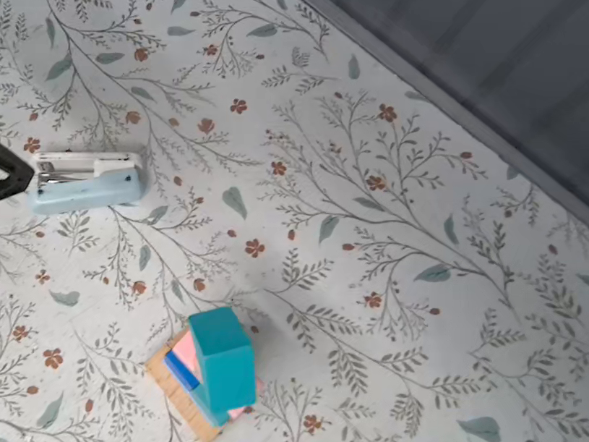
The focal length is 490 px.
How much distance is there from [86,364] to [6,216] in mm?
151

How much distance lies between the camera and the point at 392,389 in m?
0.45

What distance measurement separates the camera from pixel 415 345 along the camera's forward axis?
0.46 meters

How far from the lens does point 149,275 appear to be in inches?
16.46

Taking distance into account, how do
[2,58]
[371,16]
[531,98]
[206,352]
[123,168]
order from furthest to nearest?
1. [371,16]
2. [531,98]
3. [2,58]
4. [123,168]
5. [206,352]

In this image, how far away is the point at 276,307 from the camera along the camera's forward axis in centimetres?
44.1

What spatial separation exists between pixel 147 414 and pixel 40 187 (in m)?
0.21

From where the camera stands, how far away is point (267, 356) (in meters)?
0.42

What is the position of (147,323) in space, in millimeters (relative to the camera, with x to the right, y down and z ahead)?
(-125, 83, 404)

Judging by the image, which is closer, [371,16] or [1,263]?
[1,263]

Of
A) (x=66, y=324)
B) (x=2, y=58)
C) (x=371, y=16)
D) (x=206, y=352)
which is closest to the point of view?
(x=206, y=352)

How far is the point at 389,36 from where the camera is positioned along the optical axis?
0.59m

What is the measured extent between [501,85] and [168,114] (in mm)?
321

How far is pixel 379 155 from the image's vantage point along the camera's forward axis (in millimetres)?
524

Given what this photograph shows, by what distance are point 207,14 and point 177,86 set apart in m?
0.10

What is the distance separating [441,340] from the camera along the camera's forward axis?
0.47 metres

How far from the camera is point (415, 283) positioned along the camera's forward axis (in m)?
0.48

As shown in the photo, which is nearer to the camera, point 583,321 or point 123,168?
point 123,168

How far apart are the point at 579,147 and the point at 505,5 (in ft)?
0.46

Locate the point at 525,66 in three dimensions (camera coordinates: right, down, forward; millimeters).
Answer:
(192, -130, 534)

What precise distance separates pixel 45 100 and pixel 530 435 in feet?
1.65

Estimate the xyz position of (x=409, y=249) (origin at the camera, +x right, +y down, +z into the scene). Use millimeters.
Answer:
(93, 25, 495)
